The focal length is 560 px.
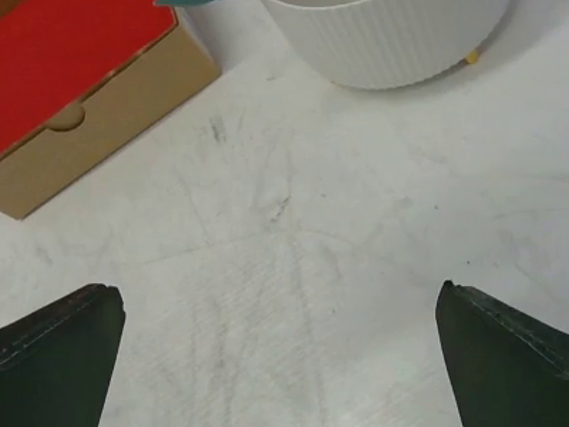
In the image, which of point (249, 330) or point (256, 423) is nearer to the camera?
point (256, 423)

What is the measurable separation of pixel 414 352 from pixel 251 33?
0.269 meters

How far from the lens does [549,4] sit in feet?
1.092

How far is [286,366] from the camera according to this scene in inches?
12.31

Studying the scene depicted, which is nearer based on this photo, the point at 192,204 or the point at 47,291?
the point at 192,204

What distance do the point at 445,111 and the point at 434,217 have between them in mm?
67

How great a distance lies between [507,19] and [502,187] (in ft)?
0.369

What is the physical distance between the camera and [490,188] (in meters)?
0.304

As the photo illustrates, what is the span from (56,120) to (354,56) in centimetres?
21.7

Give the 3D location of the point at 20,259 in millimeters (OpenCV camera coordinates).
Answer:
(-208, 37, 438)

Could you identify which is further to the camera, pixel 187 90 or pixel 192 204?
pixel 187 90

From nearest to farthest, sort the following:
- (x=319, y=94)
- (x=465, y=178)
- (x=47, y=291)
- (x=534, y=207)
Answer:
(x=534, y=207), (x=465, y=178), (x=319, y=94), (x=47, y=291)

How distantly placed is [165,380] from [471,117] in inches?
9.49

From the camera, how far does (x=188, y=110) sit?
0.425 m

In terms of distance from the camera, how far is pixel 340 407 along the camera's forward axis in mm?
292

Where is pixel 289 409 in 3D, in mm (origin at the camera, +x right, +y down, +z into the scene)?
(3, 106, 302)

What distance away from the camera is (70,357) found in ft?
0.382

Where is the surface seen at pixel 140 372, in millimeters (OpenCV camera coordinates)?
(-91, 100, 352)

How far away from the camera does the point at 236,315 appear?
33.9cm

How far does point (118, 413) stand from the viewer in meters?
0.346

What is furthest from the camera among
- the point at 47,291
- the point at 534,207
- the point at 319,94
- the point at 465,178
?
the point at 47,291

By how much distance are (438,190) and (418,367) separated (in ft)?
0.325

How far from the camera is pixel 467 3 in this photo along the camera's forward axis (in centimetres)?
28.8
